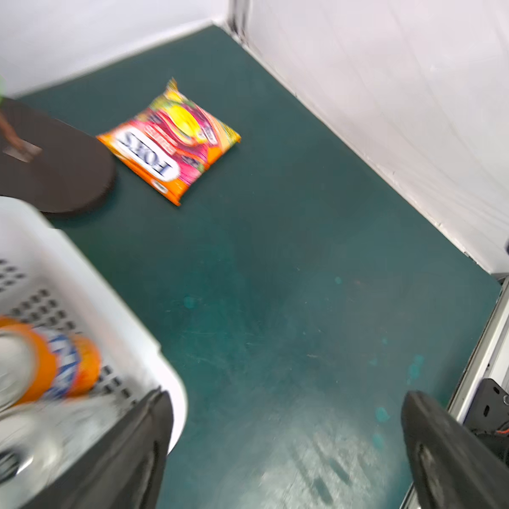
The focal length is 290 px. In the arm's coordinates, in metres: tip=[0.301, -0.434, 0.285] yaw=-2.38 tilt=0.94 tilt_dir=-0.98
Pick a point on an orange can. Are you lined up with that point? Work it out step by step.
Orange can: pixel (22, 363)
Going straight down, the gripper lands at: (234, 396)
Gap right in the image ≈ -0.160 m
Gap up in the image ≈ 0.022 m
Image right, in the arm's axes = (cos(yaw), sin(yaw)) = (cos(-2.38), sin(-2.38)) = (-0.724, -0.690)
Image up, in the arm's axes = (-sin(yaw), cos(yaw)) = (0.690, -0.724)
Move = gap right × image right + gap up × image up = -0.160 × (-0.724, -0.690) + 0.022 × (0.690, -0.724) = (0.131, 0.094) m
New position = tip + move = (0.301, -0.434) + (0.131, 0.094) = (0.432, -0.340) m
Length of the move = √(0.131² + 0.094²) = 0.161 m
Lined up (within 0.02 m)? 0.161 ≥ 0.02, so no
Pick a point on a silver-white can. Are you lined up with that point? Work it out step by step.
Silver-white can: pixel (22, 448)
Going straight down, the gripper lands at: (234, 396)
Gap right in the image ≈ -0.132 m
Gap up in the image ≈ -0.024 m
Image right, in the arm's axes = (cos(yaw), sin(yaw)) = (cos(-2.38), sin(-2.38)) = (-0.724, -0.690)
Image up, in the arm's axes = (-sin(yaw), cos(yaw)) = (0.690, -0.724)
Move = gap right × image right + gap up × image up = -0.132 × (-0.724, -0.690) + (-0.024) × (0.690, -0.724) = (0.079, 0.108) m
New position = tip + move = (0.301, -0.434) + (0.079, 0.108) = (0.380, -0.326) m
Length of the move = √(0.079² + 0.108²) = 0.134 m
Lined up (within 0.02 m)? 0.134 ≥ 0.02, so no
